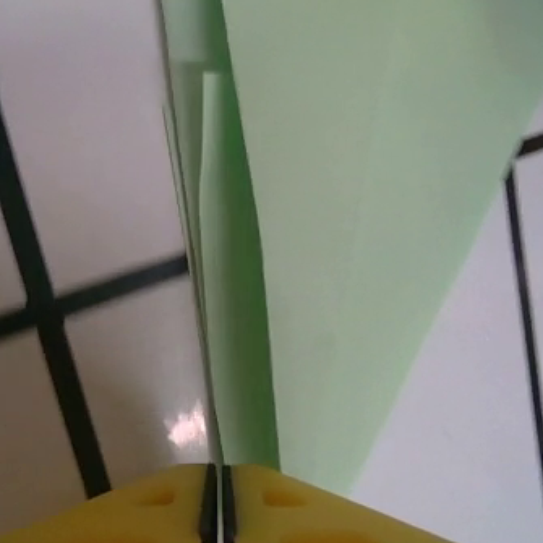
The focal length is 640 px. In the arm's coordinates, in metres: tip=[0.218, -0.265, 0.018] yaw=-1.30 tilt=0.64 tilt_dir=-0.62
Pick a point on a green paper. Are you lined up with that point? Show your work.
Green paper: pixel (396, 49)
Going straight down, the gripper lands at: (186, 468)
Offset right in the image ≈ 0.043 m
Offset up in the image ≈ 0.071 m
Image right, in the arm's axes = (cos(yaw), sin(yaw)) = (cos(-1.30), sin(-1.30)) = (0.267, -0.964)
Image up, in the arm's axes = (-sin(yaw), cos(yaw)) = (0.964, 0.267)
Move = offset right × image right + offset up × image up = 0.043 × (0.267, -0.964) + 0.071 × (0.964, 0.267) = (0.080, -0.022) m
New position = tip + move = (0.218, -0.265) + (0.080, -0.022) = (0.298, -0.287) m
Distance to move = √(0.080² + (-0.022)²) = 0.083 m
Lined up (within 0.02 m)? 0.083 ≥ 0.02, so no
